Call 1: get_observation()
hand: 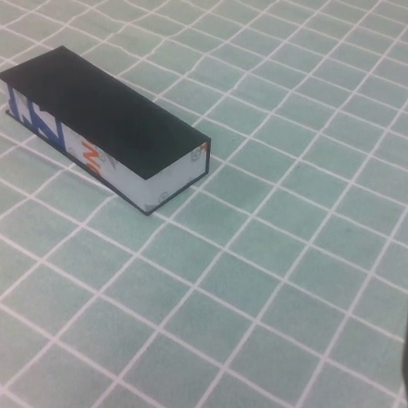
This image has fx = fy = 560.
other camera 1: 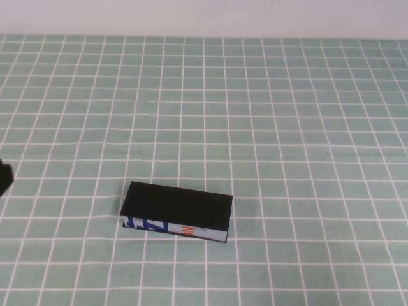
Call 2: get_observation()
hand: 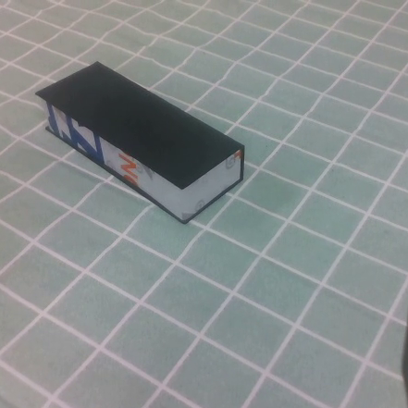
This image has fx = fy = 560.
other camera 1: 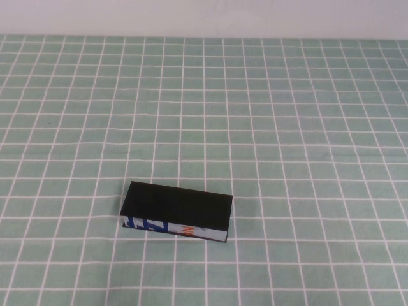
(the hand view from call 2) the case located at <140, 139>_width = 8cm
